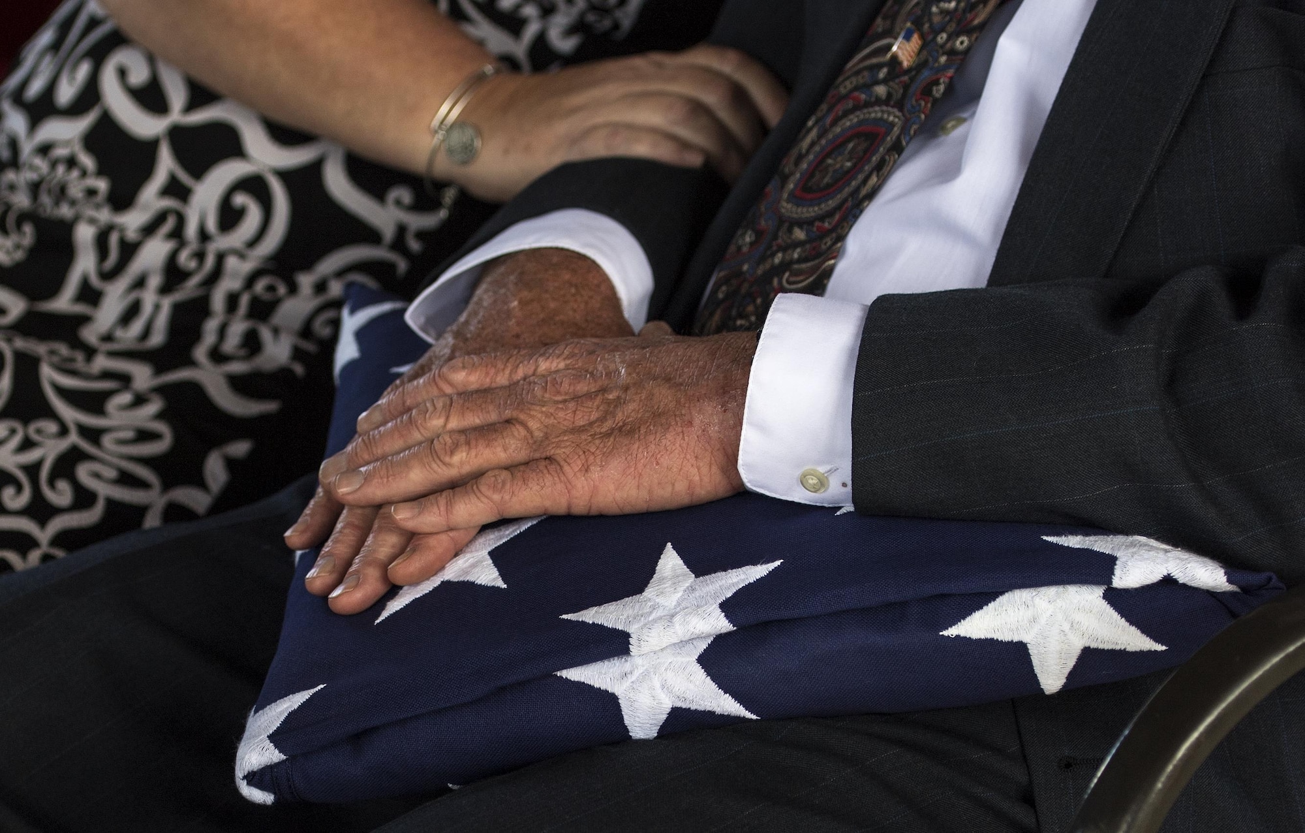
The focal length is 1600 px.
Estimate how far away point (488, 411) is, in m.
0.615
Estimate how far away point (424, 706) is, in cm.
53.1
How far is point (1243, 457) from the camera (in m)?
0.509
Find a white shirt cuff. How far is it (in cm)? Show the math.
Location: (543, 235)
Endpoints: (410, 305), (639, 245)
Span in the image = √((639 - 410)² + (305 - 245)²) = 237 px
Physical span ≈ 11.0 cm
Distance from the camera = focal length × physical span / span in the image = 1600 × 11.0 / 237 = 74.3 cm
